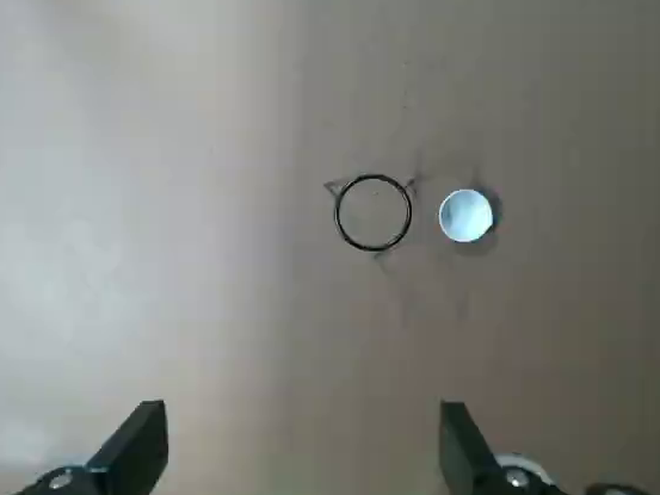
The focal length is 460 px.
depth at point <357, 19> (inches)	22.9
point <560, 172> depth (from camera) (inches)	23.3
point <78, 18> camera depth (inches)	23.5
